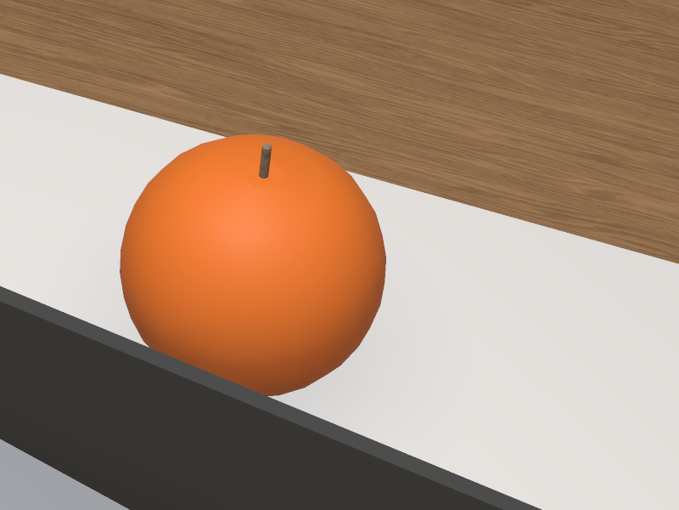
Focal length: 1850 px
1. Who's closer to the camera, pixel (432, 376) or pixel (91, 426)?
pixel (91, 426)
2. Who's closer to the camera, pixel (550, 304) or pixel (330, 240)?
pixel (330, 240)
3. Distance of pixel (147, 407) from camera < 0.57 metres? Return a boolean.
true
4. how far pixel (147, 407) from pixel (6, 440)
about 0.052 metres
